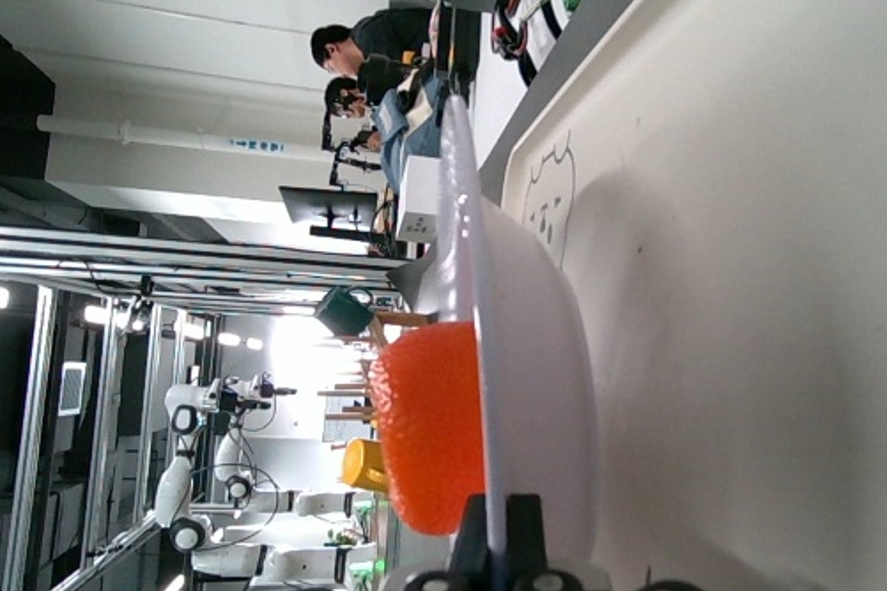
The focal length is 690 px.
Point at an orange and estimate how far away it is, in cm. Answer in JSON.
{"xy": [424, 376], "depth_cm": 19.9}
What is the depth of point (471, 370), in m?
0.199
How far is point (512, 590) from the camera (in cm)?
12.1
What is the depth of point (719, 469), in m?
0.171
